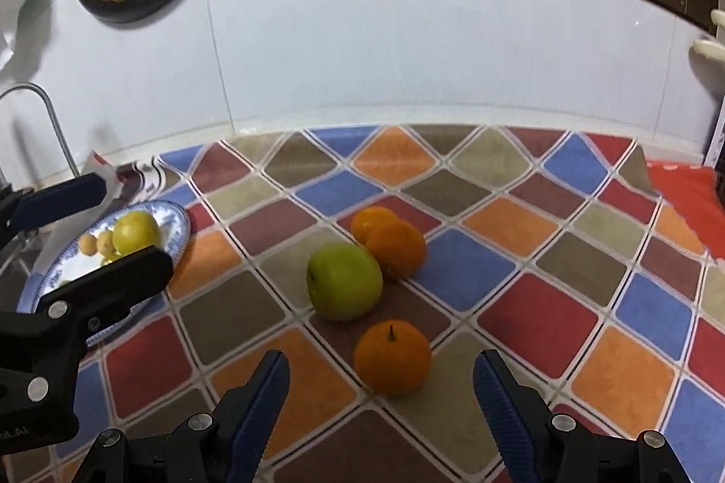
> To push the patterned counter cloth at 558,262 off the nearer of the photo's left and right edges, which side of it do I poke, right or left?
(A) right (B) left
(B) left
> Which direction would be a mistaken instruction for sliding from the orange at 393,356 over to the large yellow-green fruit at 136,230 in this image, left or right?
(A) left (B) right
(B) right
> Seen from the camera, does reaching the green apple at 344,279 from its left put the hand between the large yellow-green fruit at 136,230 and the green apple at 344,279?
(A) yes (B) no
(A) yes
